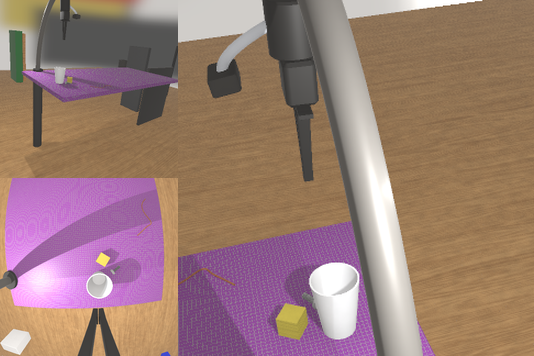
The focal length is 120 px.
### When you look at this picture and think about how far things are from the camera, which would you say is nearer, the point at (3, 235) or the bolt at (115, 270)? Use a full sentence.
Weighing the point at (3, 235) against the bolt at (115, 270) for camera distance, the nearer is the bolt at (115, 270).

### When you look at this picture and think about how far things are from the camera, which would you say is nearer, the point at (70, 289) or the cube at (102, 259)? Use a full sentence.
Weighing the point at (70, 289) against the cube at (102, 259) for camera distance, the nearer is the cube at (102, 259).

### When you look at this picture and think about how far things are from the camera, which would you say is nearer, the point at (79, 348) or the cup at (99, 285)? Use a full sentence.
Weighing the point at (79, 348) against the cup at (99, 285) for camera distance, the nearer is the cup at (99, 285).

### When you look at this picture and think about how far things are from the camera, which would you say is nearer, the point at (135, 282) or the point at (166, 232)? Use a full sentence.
Weighing the point at (135, 282) against the point at (166, 232) for camera distance, the nearer is the point at (135, 282).

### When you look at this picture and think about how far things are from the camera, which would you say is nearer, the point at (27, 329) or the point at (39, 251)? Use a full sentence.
Weighing the point at (27, 329) against the point at (39, 251) for camera distance, the nearer is the point at (39, 251).

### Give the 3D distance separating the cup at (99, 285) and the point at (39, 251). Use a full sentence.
The distance of the cup at (99, 285) from the point at (39, 251) is about 29.2cm.

